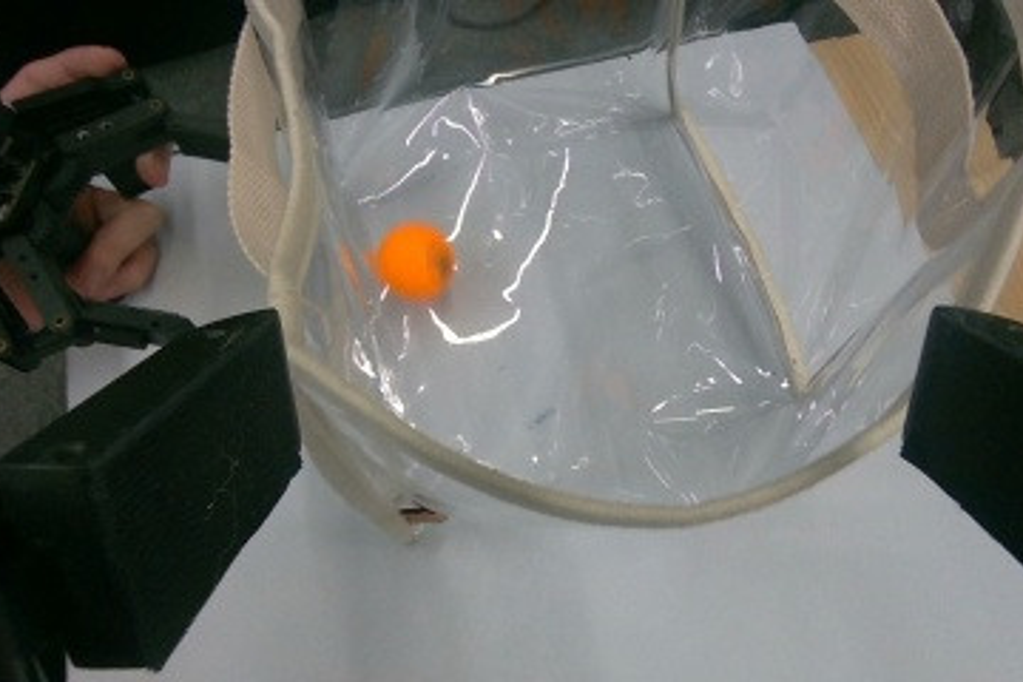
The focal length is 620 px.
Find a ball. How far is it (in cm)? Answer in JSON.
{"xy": [416, 262], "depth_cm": 34.4}
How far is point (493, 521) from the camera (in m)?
0.31
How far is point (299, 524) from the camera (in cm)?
31.3
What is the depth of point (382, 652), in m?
0.29
